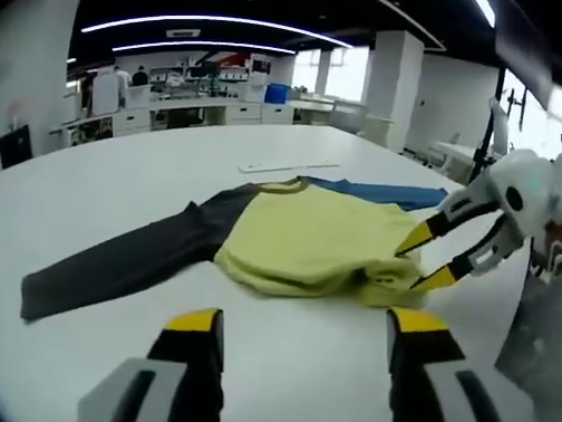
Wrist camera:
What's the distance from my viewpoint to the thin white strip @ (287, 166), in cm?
60.4 centimetres
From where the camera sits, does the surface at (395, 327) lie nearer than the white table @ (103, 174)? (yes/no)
Yes
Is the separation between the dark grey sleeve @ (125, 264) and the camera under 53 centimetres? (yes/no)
Yes
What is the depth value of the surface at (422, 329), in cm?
7.9 centimetres
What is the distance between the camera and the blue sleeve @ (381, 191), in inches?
20.6 inches
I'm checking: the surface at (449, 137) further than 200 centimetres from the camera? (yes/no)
Yes
